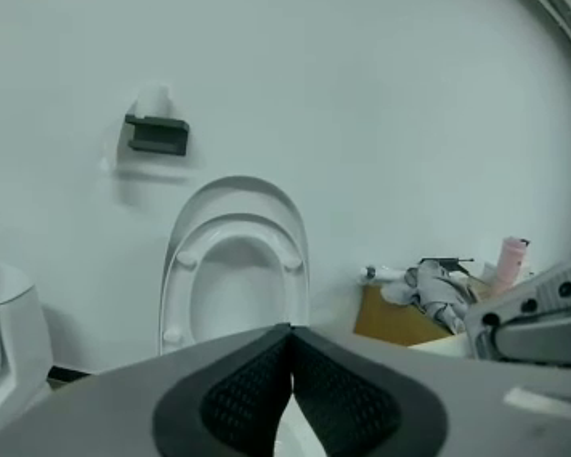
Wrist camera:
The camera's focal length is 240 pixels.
### Which sits in front relative to the camera, pixel column 478, row 230 or pixel column 459, row 289?
pixel column 459, row 289

### What's the spatial distance between the raised lid at pixel column 236, row 254 and pixel column 478, row 230?
~123.5 cm

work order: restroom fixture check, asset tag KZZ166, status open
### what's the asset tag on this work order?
the asset tag is KZZ166.

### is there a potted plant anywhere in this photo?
no, there's no potted plant in view.

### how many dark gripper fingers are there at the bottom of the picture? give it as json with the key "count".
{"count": 2}

### Tell me the distance between pixel column 263, row 8 and pixel column 90, row 275.
~111.3 cm

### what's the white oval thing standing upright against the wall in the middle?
it's a toilet seat with its lid, both flipped up.

